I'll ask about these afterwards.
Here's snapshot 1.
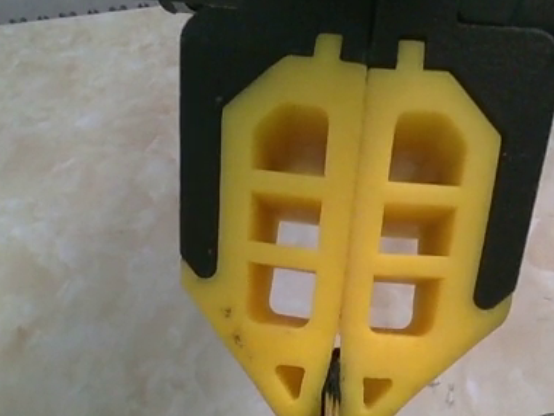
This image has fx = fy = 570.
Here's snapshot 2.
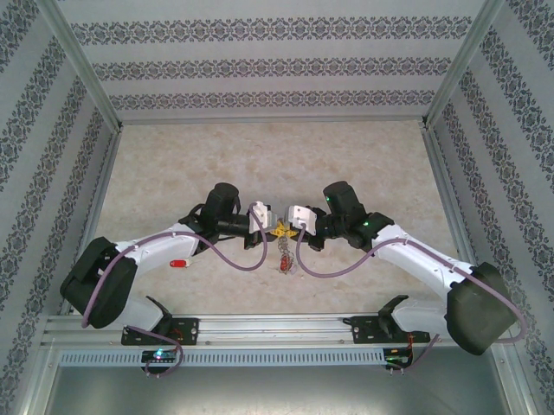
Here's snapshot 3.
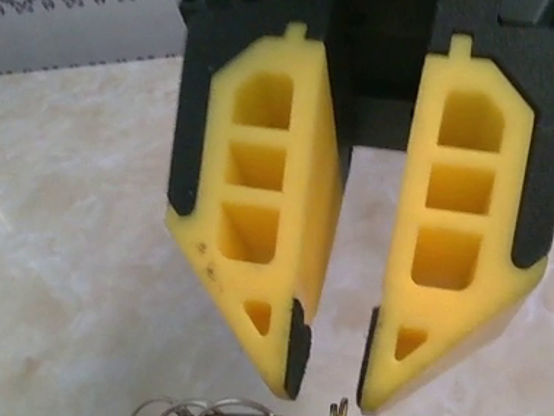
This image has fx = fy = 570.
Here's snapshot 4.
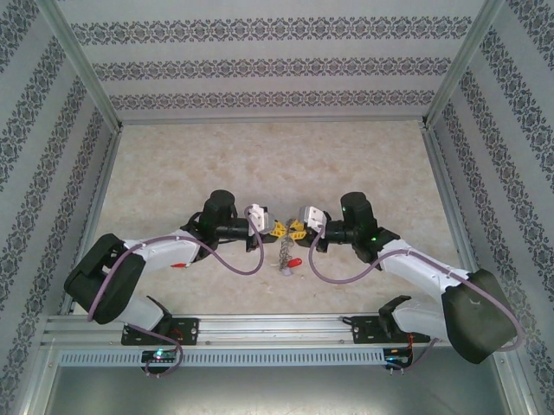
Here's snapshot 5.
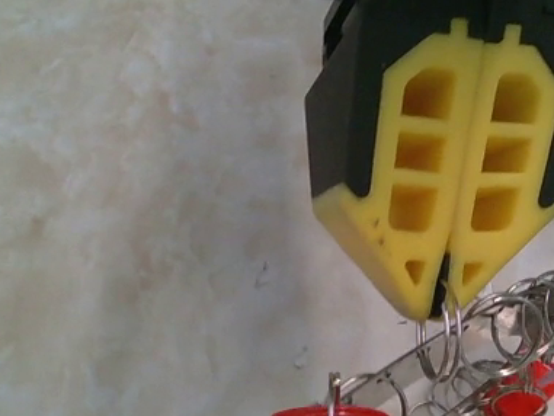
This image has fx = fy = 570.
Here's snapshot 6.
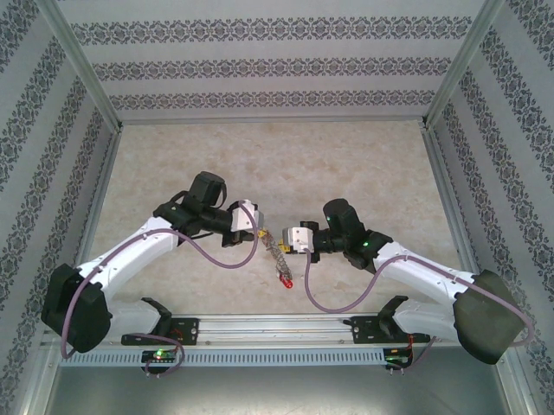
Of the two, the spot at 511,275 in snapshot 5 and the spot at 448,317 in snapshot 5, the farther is the spot at 511,275 in snapshot 5.
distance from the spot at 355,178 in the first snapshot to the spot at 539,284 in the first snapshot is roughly 23.0 centimetres
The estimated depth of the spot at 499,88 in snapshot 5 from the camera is 11.9 centimetres.
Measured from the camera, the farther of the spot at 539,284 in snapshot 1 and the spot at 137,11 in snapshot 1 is the spot at 137,11 in snapshot 1.
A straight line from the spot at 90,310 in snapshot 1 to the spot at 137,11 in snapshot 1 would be 36.7 centimetres long.
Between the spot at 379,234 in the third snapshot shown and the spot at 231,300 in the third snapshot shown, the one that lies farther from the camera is the spot at 379,234 in the third snapshot shown.
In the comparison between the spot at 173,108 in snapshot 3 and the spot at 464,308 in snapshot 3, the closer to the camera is the spot at 464,308 in snapshot 3.
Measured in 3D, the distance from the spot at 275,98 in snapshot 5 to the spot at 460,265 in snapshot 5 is 27.7 centimetres.
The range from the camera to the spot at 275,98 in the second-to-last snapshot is 38.4 centimetres.
